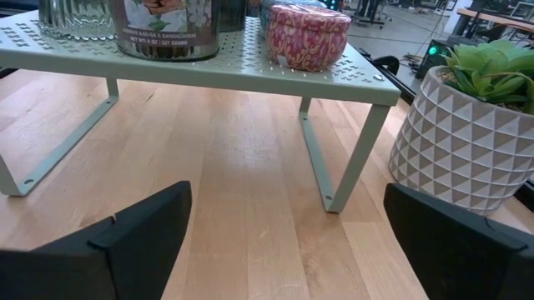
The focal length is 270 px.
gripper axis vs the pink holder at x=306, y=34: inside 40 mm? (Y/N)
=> N
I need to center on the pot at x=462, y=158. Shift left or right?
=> right
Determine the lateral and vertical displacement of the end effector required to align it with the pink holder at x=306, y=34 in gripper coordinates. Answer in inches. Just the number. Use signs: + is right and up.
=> [0.6, 2.6]
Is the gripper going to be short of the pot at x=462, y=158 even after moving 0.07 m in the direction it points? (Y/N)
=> Y
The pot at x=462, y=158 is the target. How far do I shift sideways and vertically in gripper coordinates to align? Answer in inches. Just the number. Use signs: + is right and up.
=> [6.9, -1.6]
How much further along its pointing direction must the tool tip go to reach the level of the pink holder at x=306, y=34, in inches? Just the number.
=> 4.2
